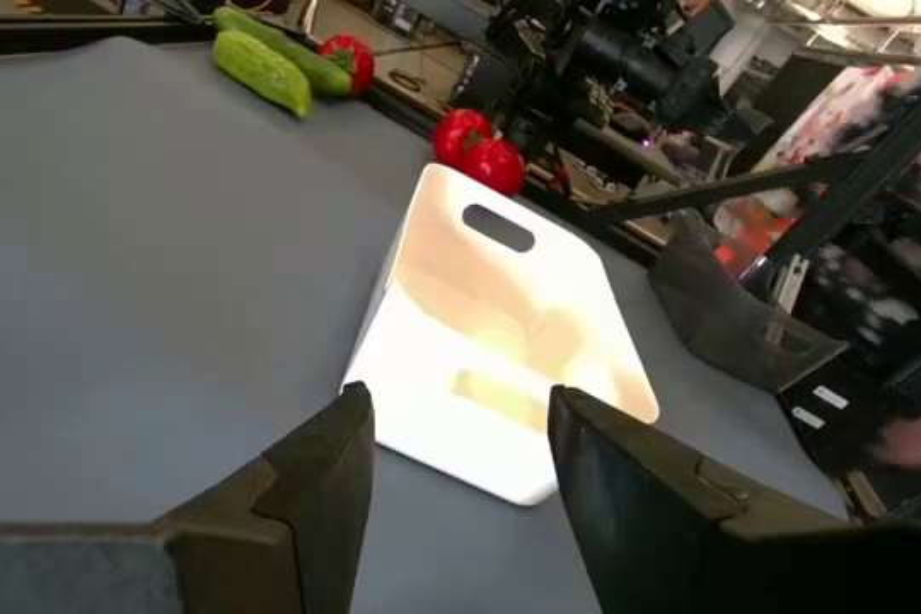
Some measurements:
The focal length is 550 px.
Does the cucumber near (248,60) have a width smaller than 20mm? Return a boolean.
false
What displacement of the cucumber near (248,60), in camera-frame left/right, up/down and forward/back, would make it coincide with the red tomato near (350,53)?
right by 87mm, up by 66mm, forward by 127mm
